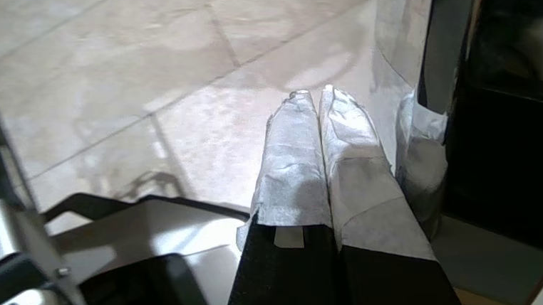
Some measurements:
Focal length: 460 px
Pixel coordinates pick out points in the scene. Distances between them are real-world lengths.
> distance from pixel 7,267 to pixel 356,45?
26.3 inches
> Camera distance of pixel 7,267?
15.7 inches
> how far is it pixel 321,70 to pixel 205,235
15.9 inches
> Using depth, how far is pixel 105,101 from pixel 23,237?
25.3 inches
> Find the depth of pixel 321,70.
34.1 inches
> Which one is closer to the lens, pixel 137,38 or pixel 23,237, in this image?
pixel 23,237
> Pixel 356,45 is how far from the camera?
33.9 inches
